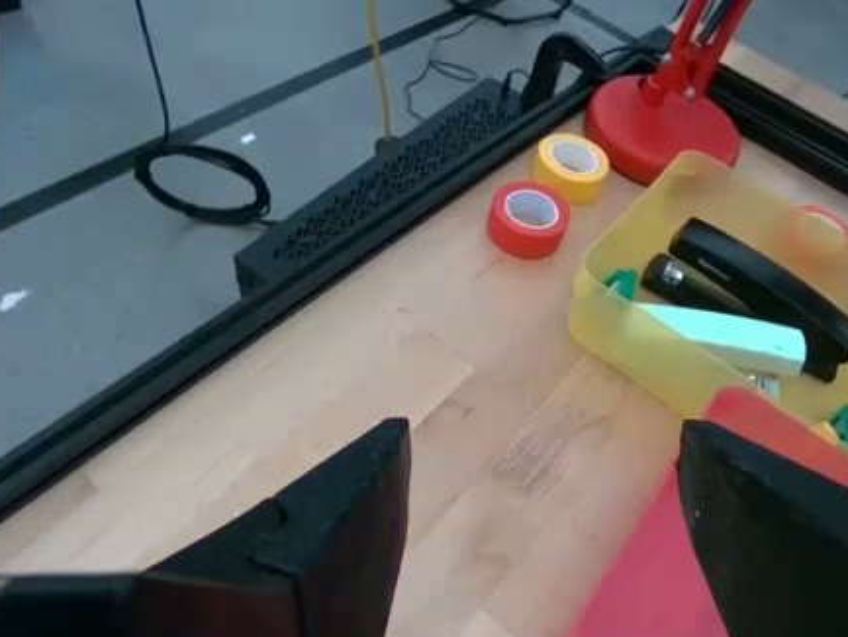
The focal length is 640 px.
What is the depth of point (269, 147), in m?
1.762
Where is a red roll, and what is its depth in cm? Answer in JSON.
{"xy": [529, 214], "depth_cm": 49.5}
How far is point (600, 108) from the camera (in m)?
0.582
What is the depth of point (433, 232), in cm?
48.1
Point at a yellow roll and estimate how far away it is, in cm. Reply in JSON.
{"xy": [568, 165], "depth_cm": 54.6}
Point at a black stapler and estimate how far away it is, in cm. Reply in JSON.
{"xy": [778, 298], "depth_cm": 43.6}
